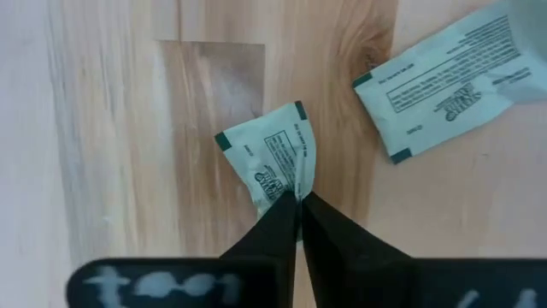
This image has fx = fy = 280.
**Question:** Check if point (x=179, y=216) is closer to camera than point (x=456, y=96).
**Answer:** No

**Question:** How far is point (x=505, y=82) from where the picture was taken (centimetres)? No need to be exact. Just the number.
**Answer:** 9

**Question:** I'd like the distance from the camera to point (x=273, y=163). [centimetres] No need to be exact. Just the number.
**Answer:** 10

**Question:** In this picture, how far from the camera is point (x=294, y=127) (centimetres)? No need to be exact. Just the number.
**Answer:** 10

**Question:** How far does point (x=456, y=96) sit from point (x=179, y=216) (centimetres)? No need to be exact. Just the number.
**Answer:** 11

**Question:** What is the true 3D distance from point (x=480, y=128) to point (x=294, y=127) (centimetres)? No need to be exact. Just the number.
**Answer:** 6

